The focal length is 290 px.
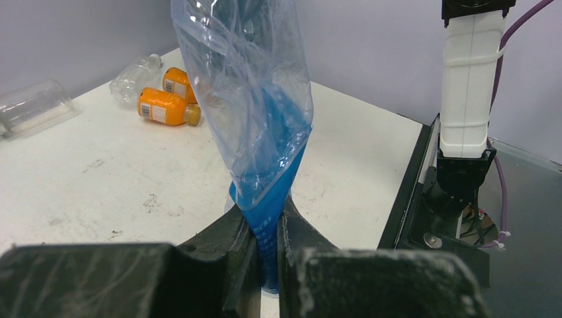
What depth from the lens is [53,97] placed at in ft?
1.830

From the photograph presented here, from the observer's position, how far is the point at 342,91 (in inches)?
31.95

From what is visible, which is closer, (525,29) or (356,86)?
(525,29)

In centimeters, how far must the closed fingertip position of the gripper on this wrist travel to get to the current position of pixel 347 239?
34.8

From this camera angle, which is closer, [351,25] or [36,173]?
[36,173]

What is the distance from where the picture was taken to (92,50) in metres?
0.637

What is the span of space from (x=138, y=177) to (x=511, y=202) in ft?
2.302

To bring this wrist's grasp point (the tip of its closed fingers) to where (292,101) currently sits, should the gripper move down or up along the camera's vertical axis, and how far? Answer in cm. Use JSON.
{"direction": "up", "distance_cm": 3.9}

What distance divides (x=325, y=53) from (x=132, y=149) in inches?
21.09

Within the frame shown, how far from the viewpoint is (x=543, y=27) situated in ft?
1.732

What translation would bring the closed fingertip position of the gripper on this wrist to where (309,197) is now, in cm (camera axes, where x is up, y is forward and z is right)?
(-4.4, 36.1, 5.8)

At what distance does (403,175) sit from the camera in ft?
1.868

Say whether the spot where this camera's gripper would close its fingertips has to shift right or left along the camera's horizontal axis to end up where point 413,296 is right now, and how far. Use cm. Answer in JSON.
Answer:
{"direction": "right", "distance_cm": 1.9}

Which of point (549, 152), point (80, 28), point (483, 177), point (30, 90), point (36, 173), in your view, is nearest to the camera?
point (483, 177)

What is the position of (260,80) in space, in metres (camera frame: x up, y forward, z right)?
(0.027, 0.094, -0.006)

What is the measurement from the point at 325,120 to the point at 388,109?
0.738 feet

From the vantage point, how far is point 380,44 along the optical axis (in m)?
0.688

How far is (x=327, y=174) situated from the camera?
1.812 ft

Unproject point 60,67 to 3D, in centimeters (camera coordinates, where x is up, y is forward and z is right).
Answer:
(20.0, 59.5, -46.0)

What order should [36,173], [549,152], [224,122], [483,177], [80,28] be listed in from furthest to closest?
[549,152]
[80,28]
[36,173]
[483,177]
[224,122]

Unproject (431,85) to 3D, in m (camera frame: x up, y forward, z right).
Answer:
(0.185, 0.687, 0.366)

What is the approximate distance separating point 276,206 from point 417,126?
2.240ft

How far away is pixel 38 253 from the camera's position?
0.109 ft

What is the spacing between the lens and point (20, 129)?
1.756 ft

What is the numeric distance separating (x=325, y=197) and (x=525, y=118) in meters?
0.500

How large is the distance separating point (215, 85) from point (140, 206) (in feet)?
1.445

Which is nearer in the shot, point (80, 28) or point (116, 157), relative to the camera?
point (116, 157)
